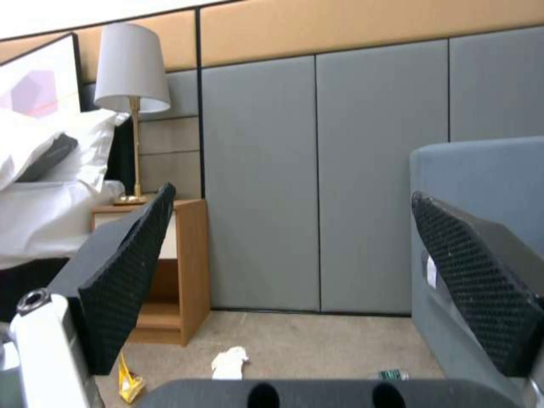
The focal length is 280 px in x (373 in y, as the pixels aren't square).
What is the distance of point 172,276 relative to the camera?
1.345m

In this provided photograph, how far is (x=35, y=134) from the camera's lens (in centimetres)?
100.4

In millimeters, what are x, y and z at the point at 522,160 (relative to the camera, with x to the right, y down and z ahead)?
(867, -116, 958)

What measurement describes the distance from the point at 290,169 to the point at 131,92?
721 mm

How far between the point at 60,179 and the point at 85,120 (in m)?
0.289

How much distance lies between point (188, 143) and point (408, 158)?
102.3cm

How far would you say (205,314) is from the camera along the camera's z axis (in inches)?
52.58

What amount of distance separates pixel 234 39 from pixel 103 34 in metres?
0.556

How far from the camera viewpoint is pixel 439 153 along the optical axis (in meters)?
1.027

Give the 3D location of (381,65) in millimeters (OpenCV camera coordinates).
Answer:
(476, -460, 1215)

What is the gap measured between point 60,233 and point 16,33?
116.3 cm

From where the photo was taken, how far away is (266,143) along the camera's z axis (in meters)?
1.305

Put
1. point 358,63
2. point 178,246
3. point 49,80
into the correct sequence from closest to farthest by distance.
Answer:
point 178,246 < point 358,63 < point 49,80

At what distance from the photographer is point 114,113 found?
1.344 meters

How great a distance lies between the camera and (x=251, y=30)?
129.9cm

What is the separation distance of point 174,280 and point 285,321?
555mm

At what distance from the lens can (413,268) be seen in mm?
1180

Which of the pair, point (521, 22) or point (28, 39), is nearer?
point (521, 22)

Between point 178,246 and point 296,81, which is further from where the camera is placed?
point 296,81

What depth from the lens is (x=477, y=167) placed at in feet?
3.252

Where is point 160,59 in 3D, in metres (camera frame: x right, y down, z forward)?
(-0.510, -0.489, 1.240)

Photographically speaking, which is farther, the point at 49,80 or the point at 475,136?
the point at 49,80

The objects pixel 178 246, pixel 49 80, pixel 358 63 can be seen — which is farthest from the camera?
pixel 49 80
